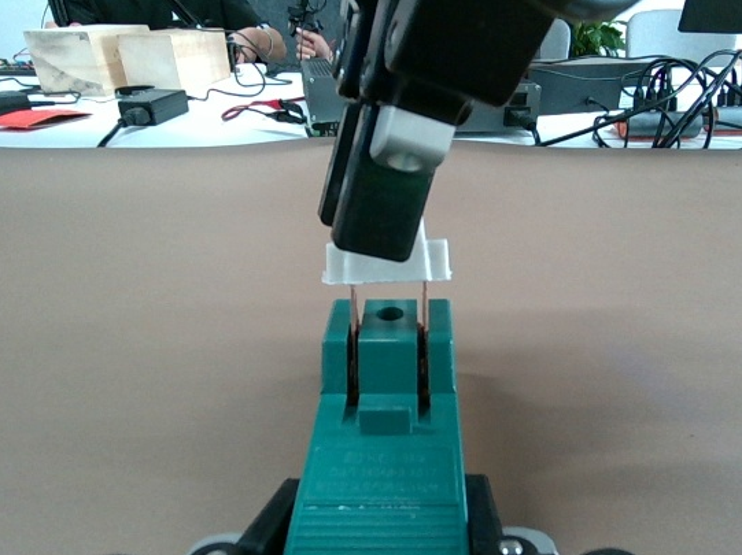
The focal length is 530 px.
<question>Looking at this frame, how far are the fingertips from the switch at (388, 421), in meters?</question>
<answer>0.032 meters</answer>
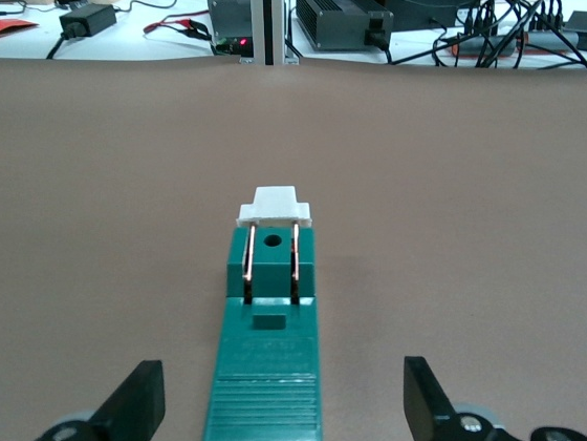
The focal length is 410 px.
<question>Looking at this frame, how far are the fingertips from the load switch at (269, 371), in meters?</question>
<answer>0.007 meters</answer>
